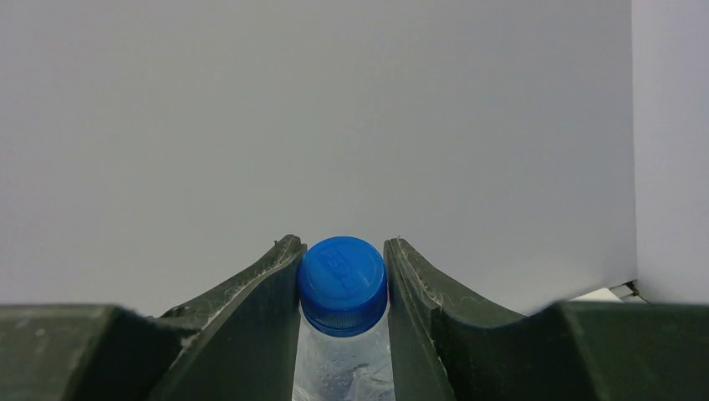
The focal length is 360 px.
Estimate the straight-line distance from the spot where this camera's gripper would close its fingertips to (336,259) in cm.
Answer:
3.2

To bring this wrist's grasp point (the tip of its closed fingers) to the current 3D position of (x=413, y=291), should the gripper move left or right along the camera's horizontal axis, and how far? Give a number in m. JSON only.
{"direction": "right", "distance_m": 0.018}

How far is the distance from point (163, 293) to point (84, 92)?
30.7 cm

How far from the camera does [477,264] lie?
23.51 inches

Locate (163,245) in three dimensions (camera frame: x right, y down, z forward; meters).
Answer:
(-0.275, 0.066, 0.526)

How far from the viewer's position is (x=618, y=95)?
1.622 feet

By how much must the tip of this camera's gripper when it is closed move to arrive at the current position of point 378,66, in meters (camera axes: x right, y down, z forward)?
(0.036, -0.183, 0.299)

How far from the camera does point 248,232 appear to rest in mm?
531

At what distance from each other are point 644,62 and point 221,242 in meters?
0.619

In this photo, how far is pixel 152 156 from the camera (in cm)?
46.9

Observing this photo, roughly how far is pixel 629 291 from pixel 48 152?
924 mm

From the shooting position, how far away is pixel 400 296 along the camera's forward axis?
10.5 cm

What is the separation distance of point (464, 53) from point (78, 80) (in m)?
0.464

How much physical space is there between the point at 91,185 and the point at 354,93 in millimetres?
367

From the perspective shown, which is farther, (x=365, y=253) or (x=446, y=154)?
(x=446, y=154)

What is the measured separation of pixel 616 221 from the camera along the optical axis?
23.16 inches

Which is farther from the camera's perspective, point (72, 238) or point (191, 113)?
point (72, 238)

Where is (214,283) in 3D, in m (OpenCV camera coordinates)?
(-0.214, 0.131, 0.564)

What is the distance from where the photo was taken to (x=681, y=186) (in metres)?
0.474

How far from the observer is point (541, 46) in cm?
45.6

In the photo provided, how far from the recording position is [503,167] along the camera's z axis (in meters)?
0.525

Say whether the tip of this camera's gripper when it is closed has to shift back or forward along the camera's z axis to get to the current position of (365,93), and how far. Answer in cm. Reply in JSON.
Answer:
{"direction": "forward", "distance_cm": 31.1}

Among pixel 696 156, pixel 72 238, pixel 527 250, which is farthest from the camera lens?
pixel 527 250

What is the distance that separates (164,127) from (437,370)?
1.568 ft

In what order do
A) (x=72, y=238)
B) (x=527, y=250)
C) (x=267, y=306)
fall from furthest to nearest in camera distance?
1. (x=527, y=250)
2. (x=72, y=238)
3. (x=267, y=306)

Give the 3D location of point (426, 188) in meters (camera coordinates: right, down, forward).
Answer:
(0.109, -0.017, 0.528)

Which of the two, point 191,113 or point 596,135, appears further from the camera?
point 596,135
